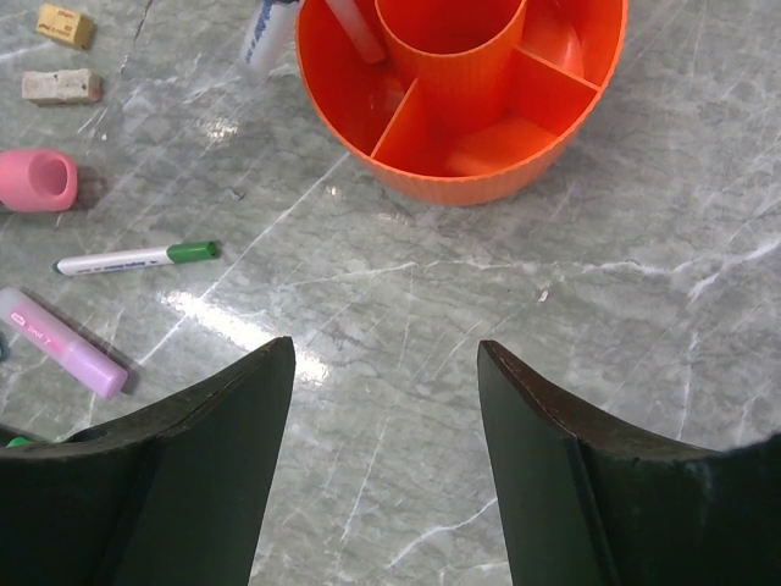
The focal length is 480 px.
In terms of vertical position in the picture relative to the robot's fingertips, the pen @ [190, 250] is further up.
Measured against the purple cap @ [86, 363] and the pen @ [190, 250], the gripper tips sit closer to the pen.
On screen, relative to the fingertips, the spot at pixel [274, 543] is lower.
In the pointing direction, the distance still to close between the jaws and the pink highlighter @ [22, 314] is 4.7in.
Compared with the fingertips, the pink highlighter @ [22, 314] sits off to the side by 10.4in left.
